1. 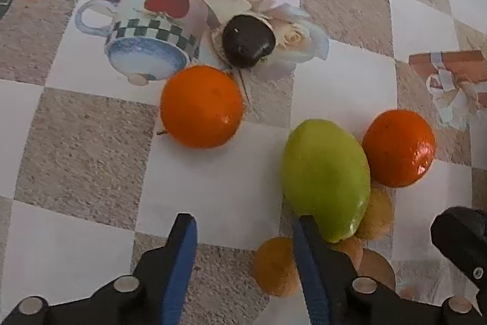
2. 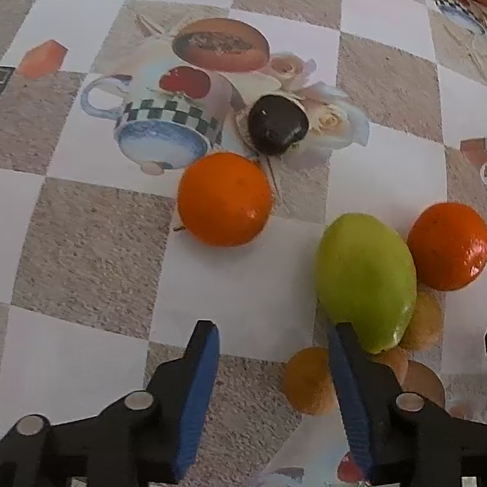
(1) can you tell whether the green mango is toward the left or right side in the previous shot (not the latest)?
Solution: right
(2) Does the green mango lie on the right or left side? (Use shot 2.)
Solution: right
